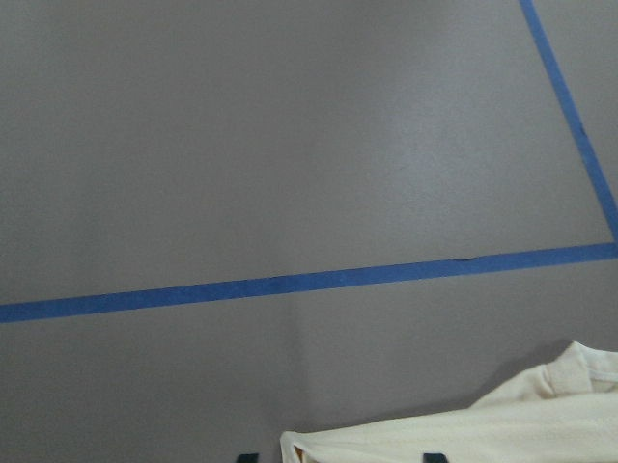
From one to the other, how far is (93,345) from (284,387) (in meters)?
0.10

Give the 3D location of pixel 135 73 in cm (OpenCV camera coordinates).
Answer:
(-11.6, -10.7, 29.9)

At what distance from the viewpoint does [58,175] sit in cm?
26.9

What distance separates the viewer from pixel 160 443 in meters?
0.21

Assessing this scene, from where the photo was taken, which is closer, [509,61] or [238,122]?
[238,122]

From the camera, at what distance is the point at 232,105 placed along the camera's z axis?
0.29 meters

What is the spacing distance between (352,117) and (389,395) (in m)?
0.17

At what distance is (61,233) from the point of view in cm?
25.5

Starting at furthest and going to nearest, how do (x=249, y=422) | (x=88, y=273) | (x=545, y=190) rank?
(x=545, y=190), (x=88, y=273), (x=249, y=422)

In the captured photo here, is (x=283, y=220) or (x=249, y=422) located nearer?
(x=249, y=422)

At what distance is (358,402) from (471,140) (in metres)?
0.17

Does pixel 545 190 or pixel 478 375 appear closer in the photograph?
pixel 478 375

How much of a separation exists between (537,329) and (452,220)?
7.4cm

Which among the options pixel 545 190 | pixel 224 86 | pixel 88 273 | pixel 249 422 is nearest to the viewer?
pixel 249 422

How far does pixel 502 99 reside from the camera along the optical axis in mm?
296

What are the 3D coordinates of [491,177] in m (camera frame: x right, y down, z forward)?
(0.111, -0.034, 0.274)

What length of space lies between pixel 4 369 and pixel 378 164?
0.23 meters

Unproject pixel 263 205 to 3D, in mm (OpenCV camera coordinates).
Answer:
(-27, -17, 264)

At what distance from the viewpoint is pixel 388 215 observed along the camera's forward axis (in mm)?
262

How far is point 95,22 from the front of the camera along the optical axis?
31.4 cm

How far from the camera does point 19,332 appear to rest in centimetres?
23.3

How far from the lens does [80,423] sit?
8.56 inches

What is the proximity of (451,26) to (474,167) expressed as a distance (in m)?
0.12
